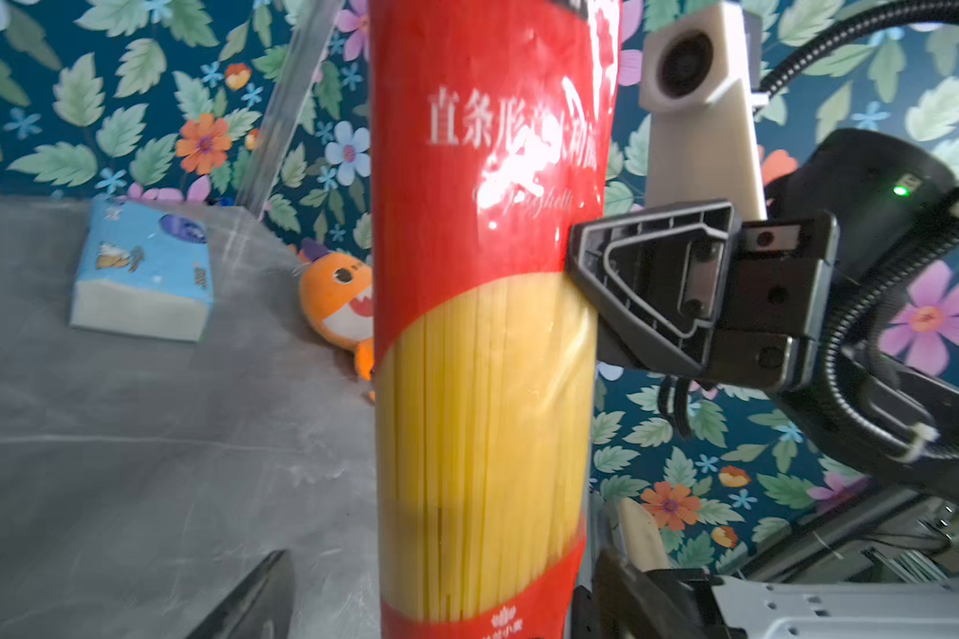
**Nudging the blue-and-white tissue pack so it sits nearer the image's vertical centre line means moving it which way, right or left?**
right

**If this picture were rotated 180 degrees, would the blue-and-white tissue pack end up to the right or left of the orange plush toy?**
right

